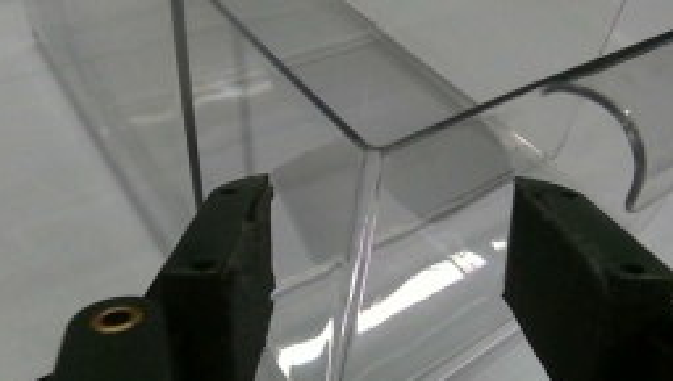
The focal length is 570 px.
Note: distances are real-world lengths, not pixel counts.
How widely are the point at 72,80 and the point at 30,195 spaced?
0.166ft

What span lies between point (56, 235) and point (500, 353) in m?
0.149

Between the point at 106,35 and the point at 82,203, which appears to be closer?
the point at 106,35

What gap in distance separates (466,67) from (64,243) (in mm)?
181

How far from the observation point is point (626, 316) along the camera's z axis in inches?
2.79

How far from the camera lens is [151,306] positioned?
0.228 feet

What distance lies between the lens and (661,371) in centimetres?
6.9

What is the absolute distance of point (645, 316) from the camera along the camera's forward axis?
71 millimetres

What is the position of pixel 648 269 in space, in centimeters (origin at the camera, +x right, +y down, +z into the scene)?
(3.9, 1.0, 7.1)

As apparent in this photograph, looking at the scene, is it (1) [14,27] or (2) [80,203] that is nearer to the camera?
(2) [80,203]

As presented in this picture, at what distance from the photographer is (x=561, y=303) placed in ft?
0.269

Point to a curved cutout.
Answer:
(632,137)

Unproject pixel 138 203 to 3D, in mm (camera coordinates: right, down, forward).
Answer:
(-71, 5, 203)

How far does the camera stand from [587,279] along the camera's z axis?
0.246 ft

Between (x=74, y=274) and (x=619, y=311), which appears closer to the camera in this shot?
(x=619, y=311)

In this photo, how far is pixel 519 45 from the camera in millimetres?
230

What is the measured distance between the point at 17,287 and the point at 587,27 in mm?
211

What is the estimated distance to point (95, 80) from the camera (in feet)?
0.603
